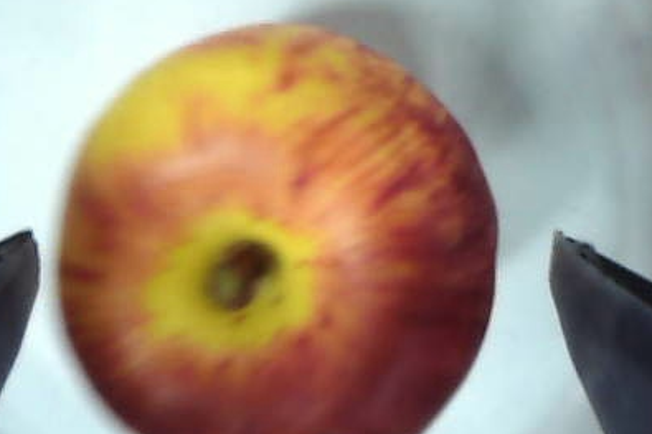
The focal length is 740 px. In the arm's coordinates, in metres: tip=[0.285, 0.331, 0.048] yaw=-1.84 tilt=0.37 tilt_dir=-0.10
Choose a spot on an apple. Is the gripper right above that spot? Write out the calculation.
Apple: pixel (278, 246)
Going straight down, the gripper lands at: (311, 251)
Offset right in the image ~ -0.003 m
Offset up in the image ~ 0.007 m
Image right, in the arm's axes = (cos(yaw), sin(yaw)) = (cos(-1.84), sin(-1.84)) = (-0.266, -0.964)
Image up, in the arm's axes = (-sin(yaw), cos(yaw)) = (0.964, -0.266)
Move = offset right * image right + offset up * image up = -0.003 * (-0.266, -0.964) + 0.007 * (0.964, -0.266) = (0.008, 0.001) m
Goal = tip + move = (0.285, 0.331) + (0.008, 0.001) = (0.293, 0.332) m
Length of the move = sqrt(0.008**2 + 0.001**2) = 0.008 m
Lined up (within 0.02 m)? 0.008 < 0.02, so yes
